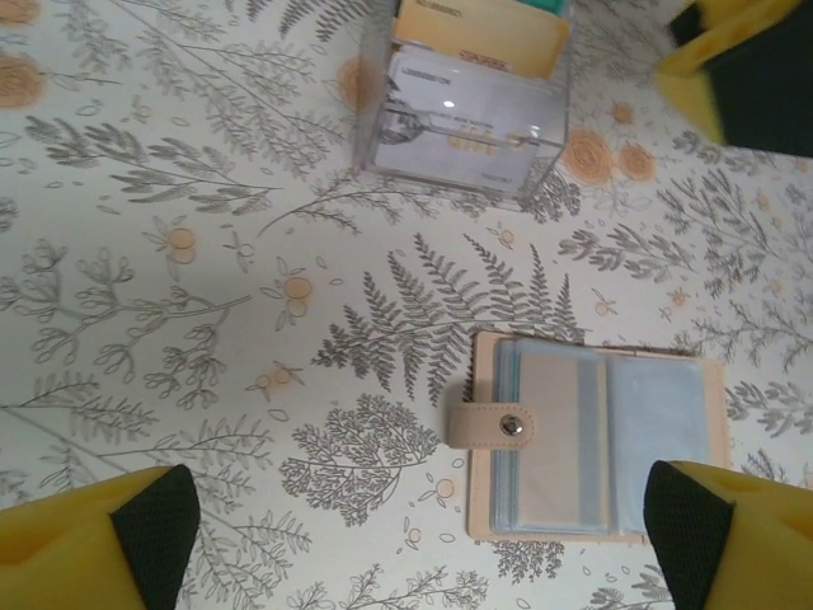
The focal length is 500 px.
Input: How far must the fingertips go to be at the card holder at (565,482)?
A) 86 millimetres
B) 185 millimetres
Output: B
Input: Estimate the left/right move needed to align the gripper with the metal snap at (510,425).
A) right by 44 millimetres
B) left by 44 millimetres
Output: A
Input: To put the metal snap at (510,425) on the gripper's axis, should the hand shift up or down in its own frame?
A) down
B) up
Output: A
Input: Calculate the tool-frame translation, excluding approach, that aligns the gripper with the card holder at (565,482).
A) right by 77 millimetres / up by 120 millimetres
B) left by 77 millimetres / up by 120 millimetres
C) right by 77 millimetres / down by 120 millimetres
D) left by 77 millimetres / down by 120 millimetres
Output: C
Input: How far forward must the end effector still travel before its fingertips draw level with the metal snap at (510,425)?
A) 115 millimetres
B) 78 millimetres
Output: A
